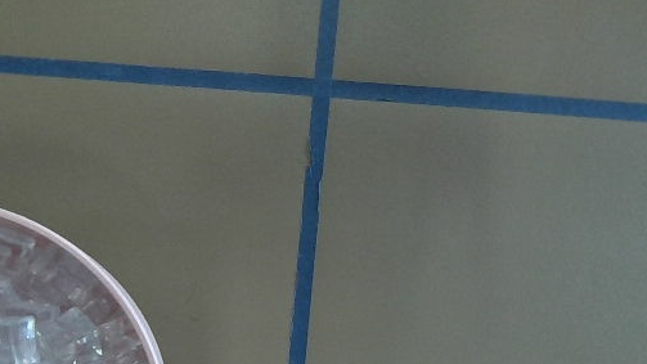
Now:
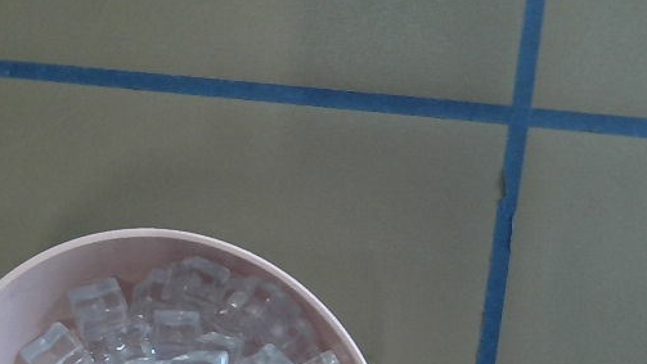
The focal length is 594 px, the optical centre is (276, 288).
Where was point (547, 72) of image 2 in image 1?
[345, 46]
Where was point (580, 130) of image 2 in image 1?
[377, 100]
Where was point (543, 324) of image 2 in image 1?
[351, 282]
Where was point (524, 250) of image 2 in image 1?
[330, 213]
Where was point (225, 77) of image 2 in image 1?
[45, 56]
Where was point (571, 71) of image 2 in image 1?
[367, 45]
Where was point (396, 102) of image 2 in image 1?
[208, 77]
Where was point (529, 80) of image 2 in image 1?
[329, 54]
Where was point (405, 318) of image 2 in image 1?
[226, 281]
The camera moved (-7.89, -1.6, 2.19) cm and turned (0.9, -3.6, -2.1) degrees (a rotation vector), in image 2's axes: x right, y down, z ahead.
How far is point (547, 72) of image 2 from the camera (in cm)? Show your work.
Match in image 1: (345, 46)
Lens distortion: small
Without the rotation = (345, 46) rotated by (-0.9, 3.6, 2.1) degrees = (391, 58)
Shift in x = 391 - 547 = -156 px
Pixels from centre = 391 - 276 = 115 px
Depth = (focal length * move right - pixels from centre * move ahead) / shift = (594 * (-7.89) - 115 * 2.19) / (-156) = (-4686.66 - 251.85) / (-156) = -4938.51 / (-156) = 31.7 cm
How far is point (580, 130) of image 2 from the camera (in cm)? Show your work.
Match in image 1: (377, 100)
Lens distortion: small
Without the rotation = (377, 100) rotated by (-0.9, 3.6, 2.1) degrees = (422, 112)
Shift in x = 422 - 580 = -158 px
Pixels from centre = 422 - 276 = 146 px
Depth = (focal length * move right - pixels from centre * move ahead) / shift = (594 * (-7.89) - 146 * 2.19) / (-158) = (-4686.66 - 319.74) / (-158) = -5006.4 / (-158) = 31.7 cm
